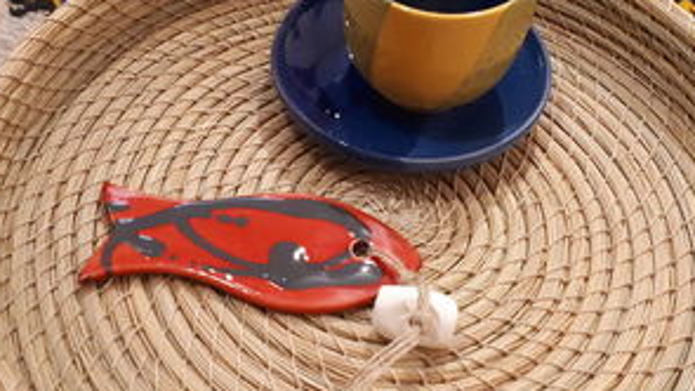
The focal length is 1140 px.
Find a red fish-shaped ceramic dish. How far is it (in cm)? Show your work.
Position in the image: (253, 248)
Edge pixels: (109, 234), (420, 262)
Size in the image = √((420 - 109)² + (262 - 234)²) = 312 px
Actual size ≈ 12.0 cm
Distance = focal length × actual size / size in the image = 1140 × 12.0 / 312 = 43.8 cm
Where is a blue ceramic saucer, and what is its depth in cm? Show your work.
Position in the image: (385, 121)
Edge pixels: (272, 67), (526, 130)
Size in the image = √((526 - 272)² + (130 - 67)²) = 262 px
Actual size ≈ 11.1 cm
Distance = focal length × actual size / size in the image = 1140 × 11.1 / 262 = 48.3 cm
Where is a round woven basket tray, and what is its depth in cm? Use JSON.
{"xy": [521, 239], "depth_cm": 46.2}
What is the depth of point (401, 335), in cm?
41.1
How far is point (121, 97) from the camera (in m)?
0.501
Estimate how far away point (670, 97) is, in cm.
50.2
